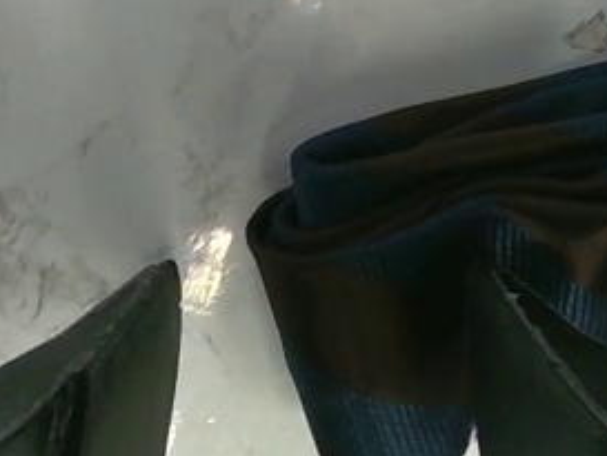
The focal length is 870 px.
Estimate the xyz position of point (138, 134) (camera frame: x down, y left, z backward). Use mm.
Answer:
(-15, 27, -142)

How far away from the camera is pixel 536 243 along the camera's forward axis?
0.438 ft

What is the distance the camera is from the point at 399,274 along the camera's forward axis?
0.449 ft

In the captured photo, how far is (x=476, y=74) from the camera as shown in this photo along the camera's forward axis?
153mm

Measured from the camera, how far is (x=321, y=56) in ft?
0.472

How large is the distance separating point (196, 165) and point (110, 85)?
20 millimetres

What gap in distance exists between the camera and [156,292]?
0.424 feet

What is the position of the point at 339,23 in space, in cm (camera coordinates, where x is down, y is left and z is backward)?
(-3.4, -0.6, -14.2)

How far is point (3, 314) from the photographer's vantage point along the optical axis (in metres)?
0.150

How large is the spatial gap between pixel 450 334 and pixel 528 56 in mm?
52

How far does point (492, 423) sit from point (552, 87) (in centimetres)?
6.3

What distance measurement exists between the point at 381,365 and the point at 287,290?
20 millimetres

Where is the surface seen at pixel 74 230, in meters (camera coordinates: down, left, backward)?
(0.000, 0.038, -0.147)

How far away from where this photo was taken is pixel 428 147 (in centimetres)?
14.2

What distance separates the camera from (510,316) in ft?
0.378

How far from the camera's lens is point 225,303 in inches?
6.35

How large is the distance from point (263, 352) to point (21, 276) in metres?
0.047
